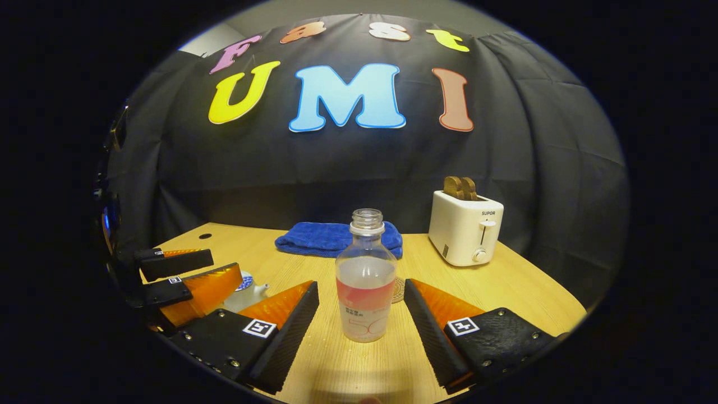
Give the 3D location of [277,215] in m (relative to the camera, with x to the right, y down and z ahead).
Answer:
(-0.281, 0.034, 0.553)

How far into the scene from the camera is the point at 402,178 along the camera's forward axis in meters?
0.528

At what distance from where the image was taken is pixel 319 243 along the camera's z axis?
41.5cm

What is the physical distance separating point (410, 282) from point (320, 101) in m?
0.573

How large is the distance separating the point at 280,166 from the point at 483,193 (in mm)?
705

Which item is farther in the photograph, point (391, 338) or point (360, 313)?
point (391, 338)

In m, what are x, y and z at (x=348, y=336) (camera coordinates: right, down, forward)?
(-0.016, 0.183, 0.165)

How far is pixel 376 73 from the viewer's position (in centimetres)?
43.2

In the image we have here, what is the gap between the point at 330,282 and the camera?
309 mm

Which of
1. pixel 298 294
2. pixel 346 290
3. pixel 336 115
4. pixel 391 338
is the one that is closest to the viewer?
pixel 298 294

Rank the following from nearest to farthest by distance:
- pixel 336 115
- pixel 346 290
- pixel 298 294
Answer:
1. pixel 298 294
2. pixel 346 290
3. pixel 336 115

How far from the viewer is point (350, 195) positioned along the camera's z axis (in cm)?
53.6

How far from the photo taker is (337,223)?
55.9 centimetres

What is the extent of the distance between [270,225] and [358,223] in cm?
53.6

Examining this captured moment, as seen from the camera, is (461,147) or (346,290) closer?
(346,290)

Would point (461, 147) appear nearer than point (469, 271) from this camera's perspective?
No

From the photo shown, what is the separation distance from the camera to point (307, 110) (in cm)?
45.5

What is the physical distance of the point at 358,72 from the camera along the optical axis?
43.0cm

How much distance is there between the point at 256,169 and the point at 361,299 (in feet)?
1.805

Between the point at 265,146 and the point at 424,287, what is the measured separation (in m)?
0.581

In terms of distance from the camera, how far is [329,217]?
0.557 metres

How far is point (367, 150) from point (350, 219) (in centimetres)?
24.4

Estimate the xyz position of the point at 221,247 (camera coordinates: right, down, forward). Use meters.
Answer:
(-0.416, 0.136, 0.392)
